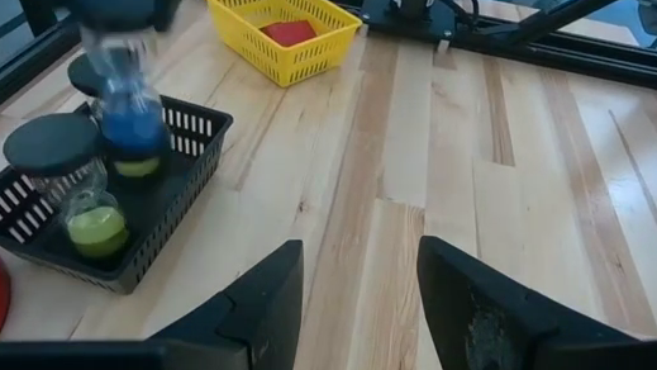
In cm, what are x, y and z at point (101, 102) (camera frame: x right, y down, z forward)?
(-14.0, -5.1, 25.2)

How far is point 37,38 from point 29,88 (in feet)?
0.236

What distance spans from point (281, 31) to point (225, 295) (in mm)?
447

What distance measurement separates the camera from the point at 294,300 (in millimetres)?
86

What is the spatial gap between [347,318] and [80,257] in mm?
188

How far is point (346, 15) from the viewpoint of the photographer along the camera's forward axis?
457 mm

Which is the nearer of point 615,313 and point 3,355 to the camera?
point 3,355

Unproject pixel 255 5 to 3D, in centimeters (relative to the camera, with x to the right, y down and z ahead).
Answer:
(-9.3, -22.7, 51.6)

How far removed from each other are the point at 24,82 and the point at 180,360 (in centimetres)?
48.1

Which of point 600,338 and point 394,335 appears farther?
point 394,335

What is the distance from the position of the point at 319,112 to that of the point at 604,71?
1.293 feet

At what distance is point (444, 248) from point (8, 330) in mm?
280

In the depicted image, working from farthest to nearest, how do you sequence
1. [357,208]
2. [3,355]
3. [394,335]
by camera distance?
[357,208]
[394,335]
[3,355]

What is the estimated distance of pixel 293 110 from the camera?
0.421 m

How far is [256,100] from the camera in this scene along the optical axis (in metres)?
0.426

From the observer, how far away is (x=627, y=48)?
555 mm

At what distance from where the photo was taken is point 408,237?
33.0cm

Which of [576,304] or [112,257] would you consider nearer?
[112,257]

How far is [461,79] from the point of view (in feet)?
1.635

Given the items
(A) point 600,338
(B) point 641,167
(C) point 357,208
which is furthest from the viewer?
(B) point 641,167

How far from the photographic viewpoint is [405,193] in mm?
362

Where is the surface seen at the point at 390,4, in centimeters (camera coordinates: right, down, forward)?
(8.4, -24.4, 55.2)

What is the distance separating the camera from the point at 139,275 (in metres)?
0.274
